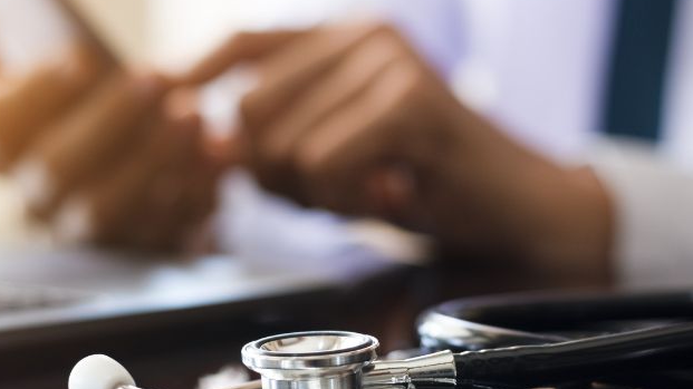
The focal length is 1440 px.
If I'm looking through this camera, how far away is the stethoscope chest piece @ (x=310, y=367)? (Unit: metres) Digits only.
0.464
